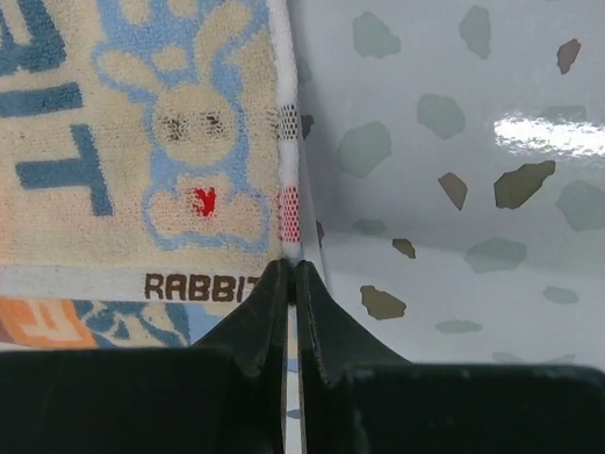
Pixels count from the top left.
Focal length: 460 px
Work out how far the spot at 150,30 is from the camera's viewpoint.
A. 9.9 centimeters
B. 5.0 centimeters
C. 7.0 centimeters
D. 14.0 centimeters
D. 14.0 centimeters
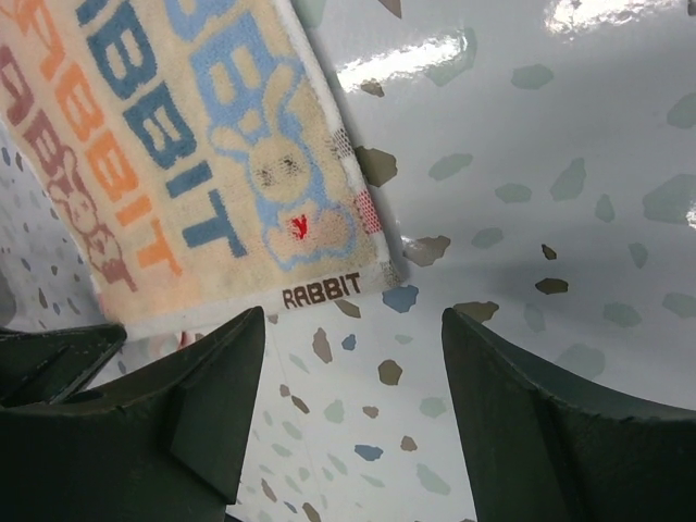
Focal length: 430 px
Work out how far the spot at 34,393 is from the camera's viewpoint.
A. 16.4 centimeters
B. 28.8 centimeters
B. 28.8 centimeters
